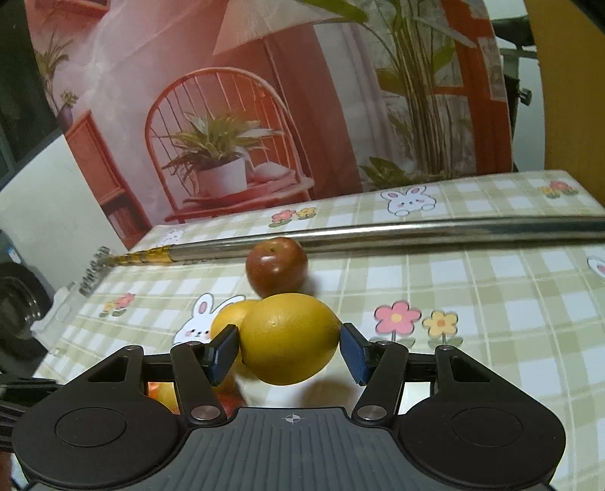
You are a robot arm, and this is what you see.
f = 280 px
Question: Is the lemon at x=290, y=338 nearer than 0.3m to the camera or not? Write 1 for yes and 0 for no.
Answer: 1

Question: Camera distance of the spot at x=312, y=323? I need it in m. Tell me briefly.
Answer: 0.128m or so.

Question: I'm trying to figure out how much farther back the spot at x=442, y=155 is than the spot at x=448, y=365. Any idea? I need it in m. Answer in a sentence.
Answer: The spot at x=442, y=155 is farther by 0.453m.

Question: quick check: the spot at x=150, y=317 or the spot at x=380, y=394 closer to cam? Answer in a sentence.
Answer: The spot at x=380, y=394 is in front.

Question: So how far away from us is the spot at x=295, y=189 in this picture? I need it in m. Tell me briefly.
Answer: Around 0.675m.

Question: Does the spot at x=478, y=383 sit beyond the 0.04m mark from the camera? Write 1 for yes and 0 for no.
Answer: 1

